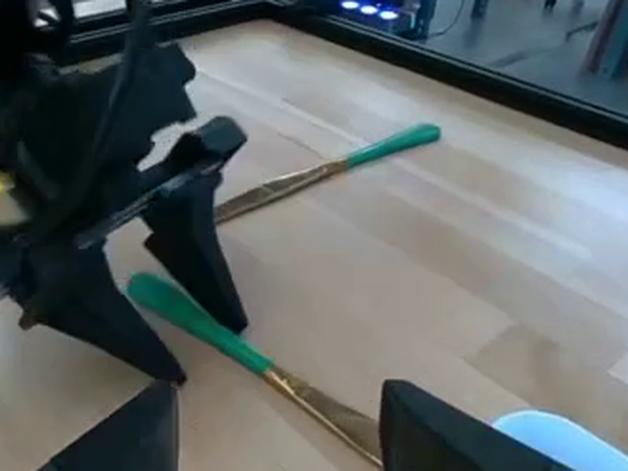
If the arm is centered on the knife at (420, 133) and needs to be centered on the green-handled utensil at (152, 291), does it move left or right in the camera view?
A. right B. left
B

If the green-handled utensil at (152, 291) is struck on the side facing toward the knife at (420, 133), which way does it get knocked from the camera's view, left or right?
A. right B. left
B

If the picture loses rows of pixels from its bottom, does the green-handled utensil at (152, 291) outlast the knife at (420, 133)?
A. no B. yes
A

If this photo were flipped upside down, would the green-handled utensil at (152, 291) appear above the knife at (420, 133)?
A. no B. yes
B

